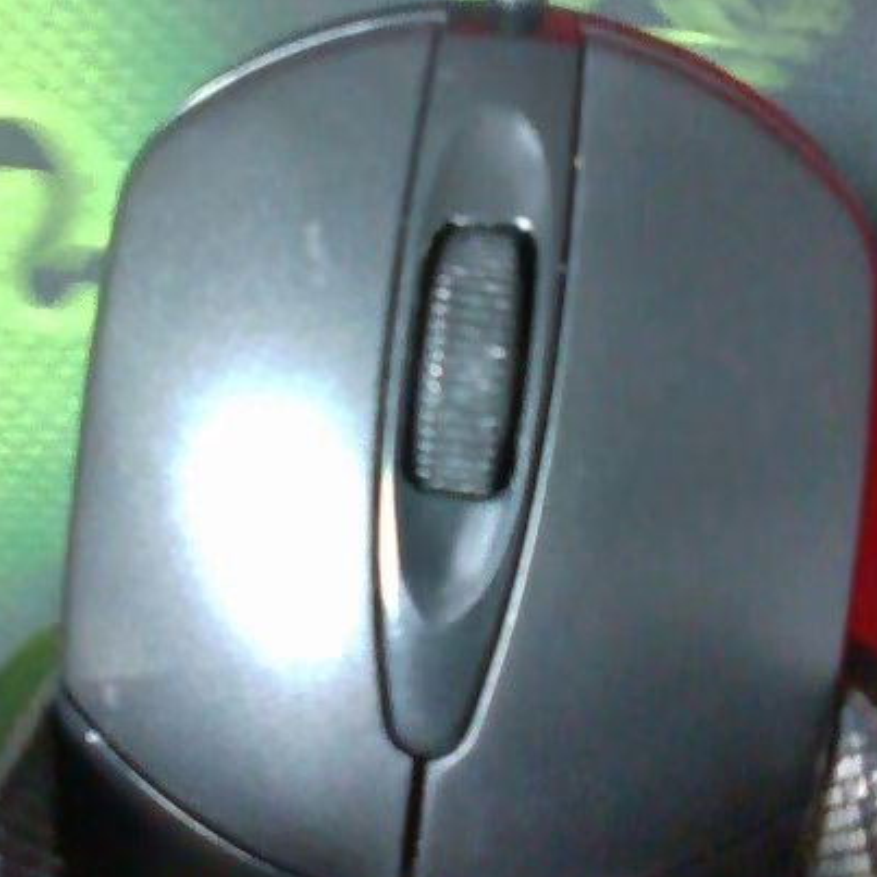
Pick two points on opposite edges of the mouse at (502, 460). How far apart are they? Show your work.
Actual size ~ 5.7 cm
Opposite edges: (84, 436), (862, 482)
Size in pixels = sqrt((862 - 84)**2 + (482 - 436)**2) = 779 px
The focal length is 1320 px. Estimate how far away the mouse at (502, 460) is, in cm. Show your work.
Depth = focal length * actual size / size in pixels = 1320 * 5.7 / 779 = 9.7 cm
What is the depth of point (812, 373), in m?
0.096
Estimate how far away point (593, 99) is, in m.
0.096
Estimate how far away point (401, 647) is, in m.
0.092
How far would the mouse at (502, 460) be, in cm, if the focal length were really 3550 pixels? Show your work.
Depth = focal length * actual size / size in pixels = 3550 * 5.7 / 779 = 26.0 cm
